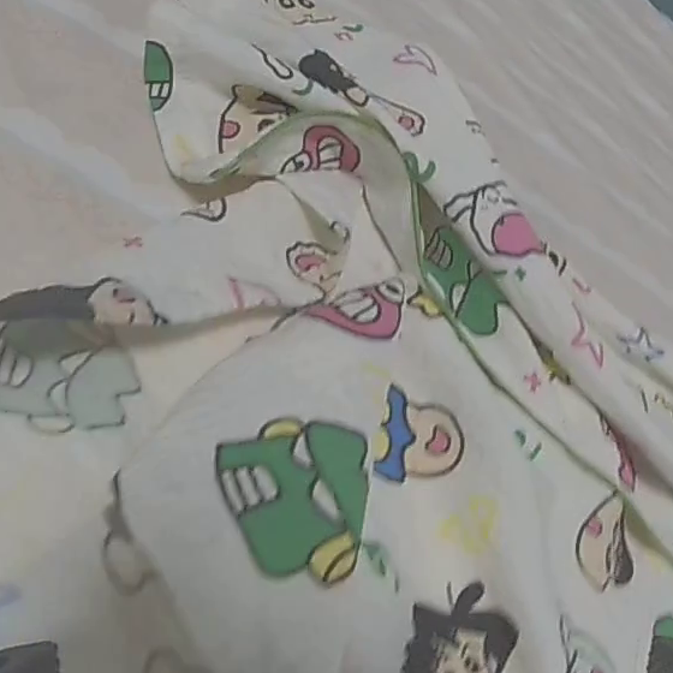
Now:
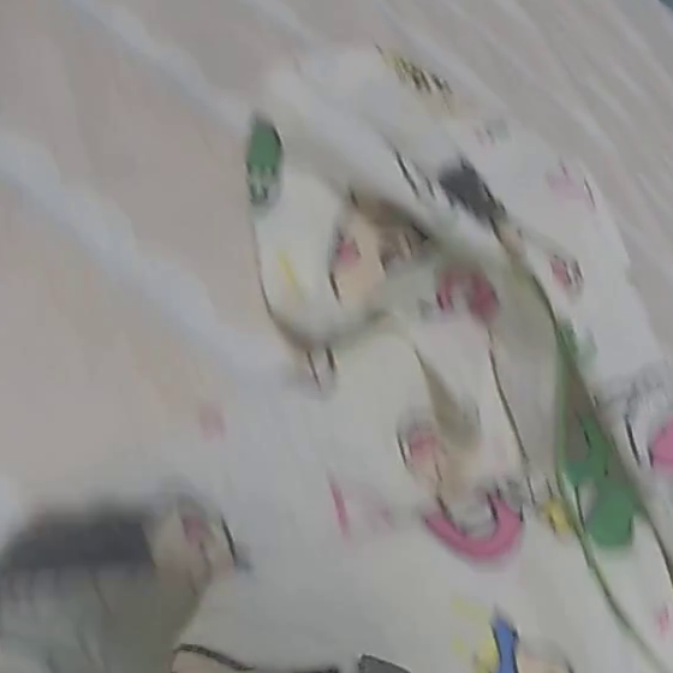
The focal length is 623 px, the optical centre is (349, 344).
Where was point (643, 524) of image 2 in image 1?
[507, 310]
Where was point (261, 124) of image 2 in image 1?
[153, 47]
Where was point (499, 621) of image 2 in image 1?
[388, 384]
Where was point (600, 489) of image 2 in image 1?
[469, 289]
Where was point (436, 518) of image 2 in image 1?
[325, 309]
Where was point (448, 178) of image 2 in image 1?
[305, 64]
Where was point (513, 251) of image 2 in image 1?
[362, 108]
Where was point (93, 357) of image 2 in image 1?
[40, 214]
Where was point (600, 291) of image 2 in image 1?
[441, 132]
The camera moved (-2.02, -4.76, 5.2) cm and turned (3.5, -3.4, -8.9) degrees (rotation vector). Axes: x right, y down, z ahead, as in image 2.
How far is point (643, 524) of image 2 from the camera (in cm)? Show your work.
Match in image 1: (507, 310)
Lens distortion: too large to triangulate
Depth ≈ 19.1 cm
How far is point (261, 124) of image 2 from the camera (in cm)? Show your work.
Match in image 1: (153, 47)
Lens distortion: too large to triangulate
Depth ≈ 20.3 cm
